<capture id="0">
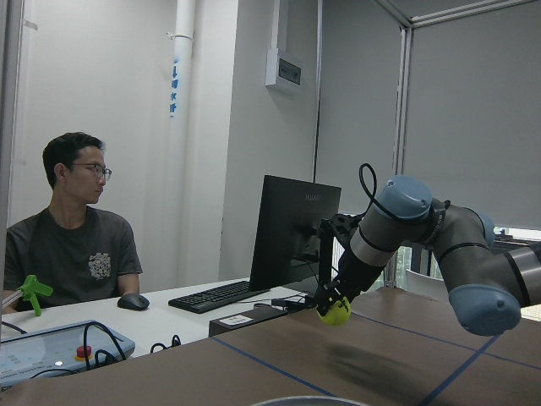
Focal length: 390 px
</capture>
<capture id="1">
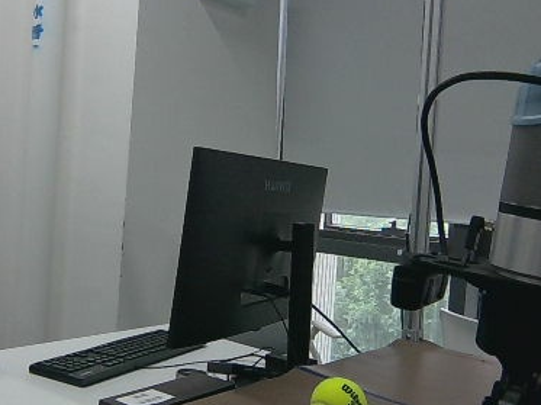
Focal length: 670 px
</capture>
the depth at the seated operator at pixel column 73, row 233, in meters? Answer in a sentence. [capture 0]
The scene depth at the seated operator at pixel column 73, row 233 is 1.38 m.

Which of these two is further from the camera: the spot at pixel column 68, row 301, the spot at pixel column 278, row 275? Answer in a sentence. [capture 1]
As for the spot at pixel column 68, row 301 and the spot at pixel column 278, row 275, the farther away is the spot at pixel column 68, row 301.

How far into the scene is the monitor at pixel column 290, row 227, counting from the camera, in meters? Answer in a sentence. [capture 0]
Seen from the camera, the monitor at pixel column 290, row 227 lies at a depth of 1.17 m.

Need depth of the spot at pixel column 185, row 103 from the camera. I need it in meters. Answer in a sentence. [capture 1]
In camera coordinates, the spot at pixel column 185, row 103 has a depth of 2.59 m.

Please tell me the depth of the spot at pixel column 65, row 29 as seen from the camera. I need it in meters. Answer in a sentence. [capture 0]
The camera sees the spot at pixel column 65, row 29 at a depth of 2.15 m.

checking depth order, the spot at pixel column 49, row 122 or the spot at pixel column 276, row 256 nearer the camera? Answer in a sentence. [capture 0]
Between the spot at pixel column 49, row 122 and the spot at pixel column 276, row 256, the one more in the foreground is the spot at pixel column 276, row 256.

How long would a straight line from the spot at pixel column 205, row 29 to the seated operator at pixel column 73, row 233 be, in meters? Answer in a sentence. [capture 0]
Taking depth into account, the spot at pixel column 205, row 29 and the seated operator at pixel column 73, row 233 are 1.71 m apart.

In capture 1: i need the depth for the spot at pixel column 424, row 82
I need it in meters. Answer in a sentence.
The camera sees the spot at pixel column 424, row 82 at a depth of 1.39 m.

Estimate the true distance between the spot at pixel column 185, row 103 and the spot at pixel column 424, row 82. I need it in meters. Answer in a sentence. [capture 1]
The Euclidean distance from the spot at pixel column 185, row 103 to the spot at pixel column 424, row 82 measures 1.37 m.

